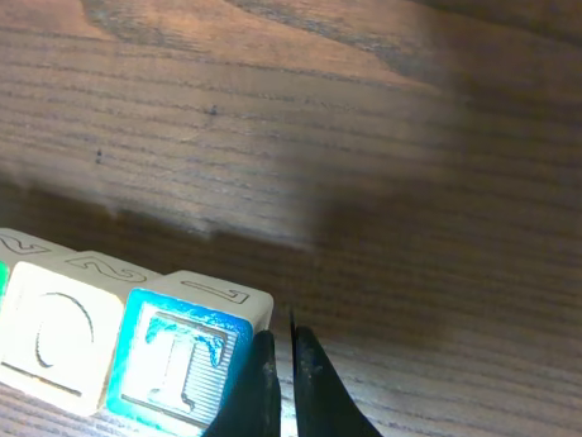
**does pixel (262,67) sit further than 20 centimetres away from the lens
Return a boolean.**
False

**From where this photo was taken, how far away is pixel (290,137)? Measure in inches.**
4.7 inches

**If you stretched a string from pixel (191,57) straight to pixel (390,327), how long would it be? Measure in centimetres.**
9.7 centimetres

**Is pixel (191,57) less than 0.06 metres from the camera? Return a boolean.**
False

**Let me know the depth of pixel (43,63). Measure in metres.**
0.126 metres

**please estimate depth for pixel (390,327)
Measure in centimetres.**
11.5 centimetres

